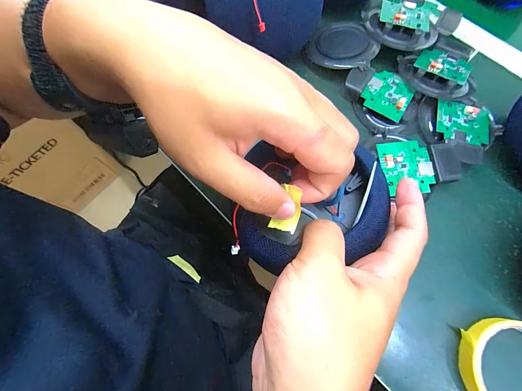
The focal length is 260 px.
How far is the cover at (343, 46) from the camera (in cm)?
33.5
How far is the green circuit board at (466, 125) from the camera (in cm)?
29.8
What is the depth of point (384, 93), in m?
0.313
